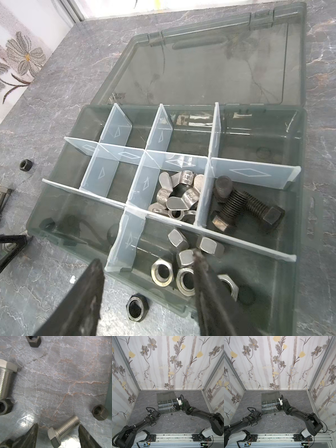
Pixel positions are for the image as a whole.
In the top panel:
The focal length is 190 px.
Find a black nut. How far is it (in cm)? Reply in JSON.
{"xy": [137, 306], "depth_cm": 20.9}
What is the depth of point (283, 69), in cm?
25.6
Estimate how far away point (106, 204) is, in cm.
27.7
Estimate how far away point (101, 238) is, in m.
0.259
